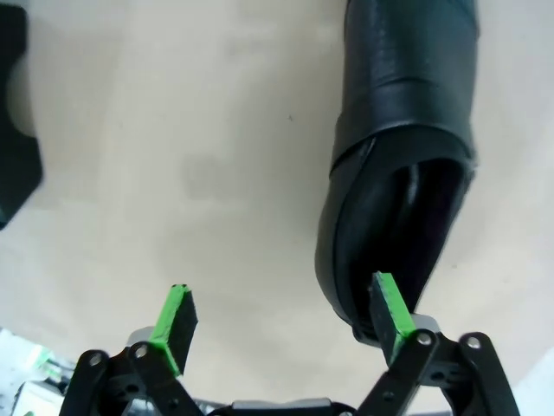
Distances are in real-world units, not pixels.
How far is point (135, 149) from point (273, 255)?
0.455 feet

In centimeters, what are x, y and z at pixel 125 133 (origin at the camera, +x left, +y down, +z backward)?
(11.4, -6.2, -21.2)

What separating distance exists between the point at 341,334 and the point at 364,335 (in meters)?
0.15

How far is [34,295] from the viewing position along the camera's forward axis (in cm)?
31.3

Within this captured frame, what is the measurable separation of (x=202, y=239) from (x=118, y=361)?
0.547 ft

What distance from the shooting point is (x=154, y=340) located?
9.6 centimetres

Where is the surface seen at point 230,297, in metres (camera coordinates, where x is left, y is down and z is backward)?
(0.044, 0.075, -0.282)

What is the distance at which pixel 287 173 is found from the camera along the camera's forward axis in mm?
222

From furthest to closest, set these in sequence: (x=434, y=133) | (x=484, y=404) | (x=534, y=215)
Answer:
(x=534, y=215) → (x=434, y=133) → (x=484, y=404)

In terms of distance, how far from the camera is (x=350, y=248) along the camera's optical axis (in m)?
0.15

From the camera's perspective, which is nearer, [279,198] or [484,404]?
[484,404]

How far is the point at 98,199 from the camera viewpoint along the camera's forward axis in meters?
0.24

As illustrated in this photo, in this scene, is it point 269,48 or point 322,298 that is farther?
point 322,298

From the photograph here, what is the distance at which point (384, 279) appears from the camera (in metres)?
0.12

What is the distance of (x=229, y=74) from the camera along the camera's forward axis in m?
0.19

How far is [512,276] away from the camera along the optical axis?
0.26 m

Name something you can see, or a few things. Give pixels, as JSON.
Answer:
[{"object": "shoe", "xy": [403, 164]}]

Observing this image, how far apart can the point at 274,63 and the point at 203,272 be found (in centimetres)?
18.1
